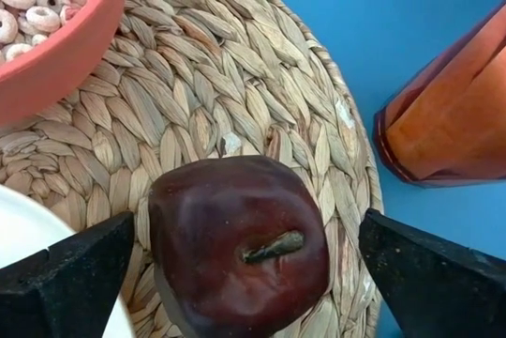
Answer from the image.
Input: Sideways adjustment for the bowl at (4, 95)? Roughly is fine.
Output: 7cm to the left
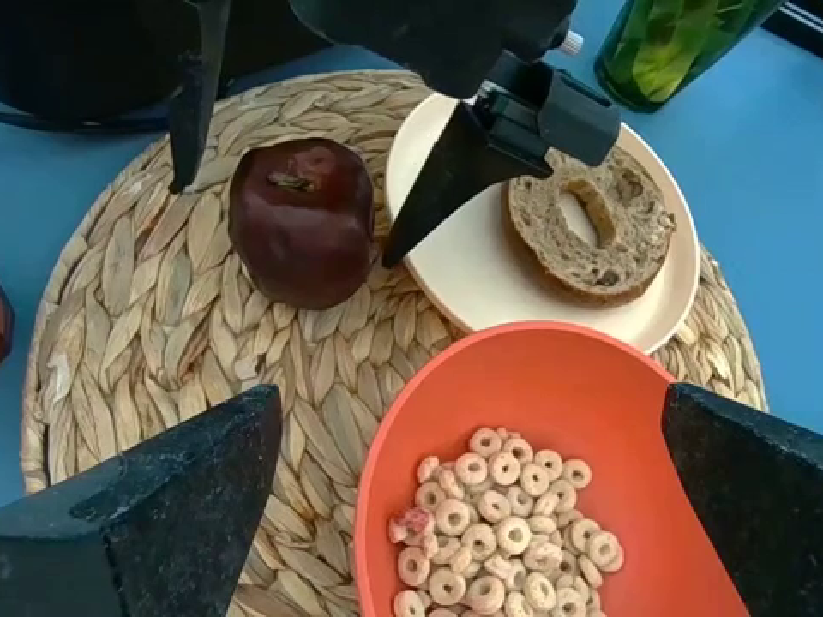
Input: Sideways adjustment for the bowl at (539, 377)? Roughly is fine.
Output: 3cm to the right
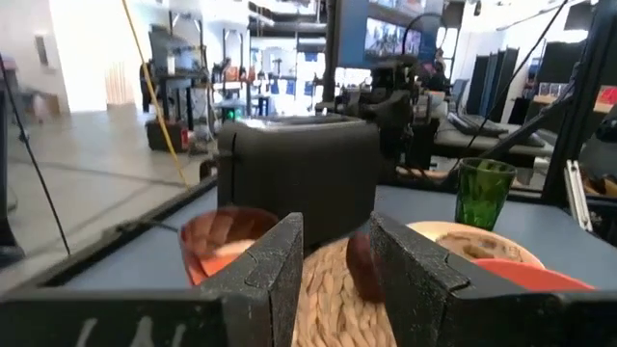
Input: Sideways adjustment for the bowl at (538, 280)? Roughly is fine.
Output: 20cm to the right
